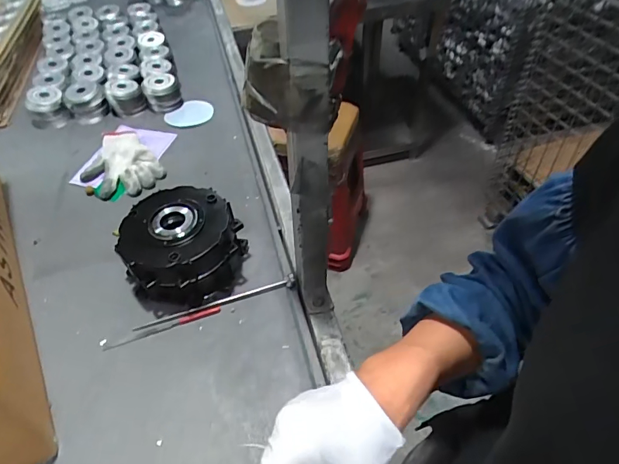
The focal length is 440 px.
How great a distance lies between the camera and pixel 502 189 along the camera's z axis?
1.75 metres

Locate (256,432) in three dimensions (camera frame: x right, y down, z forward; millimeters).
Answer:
(-67, 248, 540)

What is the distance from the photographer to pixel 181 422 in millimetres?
545

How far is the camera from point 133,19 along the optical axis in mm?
1193

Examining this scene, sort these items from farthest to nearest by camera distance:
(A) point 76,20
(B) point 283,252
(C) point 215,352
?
(A) point 76,20 → (B) point 283,252 → (C) point 215,352

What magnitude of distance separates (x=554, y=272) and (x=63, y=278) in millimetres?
701

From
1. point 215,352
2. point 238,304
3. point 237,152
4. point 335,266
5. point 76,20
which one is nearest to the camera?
point 215,352

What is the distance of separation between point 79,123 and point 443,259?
132.4 cm

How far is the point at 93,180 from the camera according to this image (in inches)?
33.87

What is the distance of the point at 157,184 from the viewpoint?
0.85 meters

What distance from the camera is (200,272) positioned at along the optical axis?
62.9 centimetres

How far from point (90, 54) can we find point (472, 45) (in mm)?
1772

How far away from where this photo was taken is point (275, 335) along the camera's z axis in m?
0.63

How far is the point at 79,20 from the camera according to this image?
1.19m

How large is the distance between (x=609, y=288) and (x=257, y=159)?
74.9cm

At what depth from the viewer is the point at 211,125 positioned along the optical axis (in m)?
1.00

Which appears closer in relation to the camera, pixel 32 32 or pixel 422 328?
pixel 422 328

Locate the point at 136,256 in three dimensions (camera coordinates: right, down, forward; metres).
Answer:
(-0.243, 0.034, 0.602)

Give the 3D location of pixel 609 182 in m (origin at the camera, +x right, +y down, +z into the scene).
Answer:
(0.164, -0.027, 0.252)

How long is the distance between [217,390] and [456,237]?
1.41m

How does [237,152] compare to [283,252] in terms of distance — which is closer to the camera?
[283,252]

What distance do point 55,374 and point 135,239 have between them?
8.33 inches
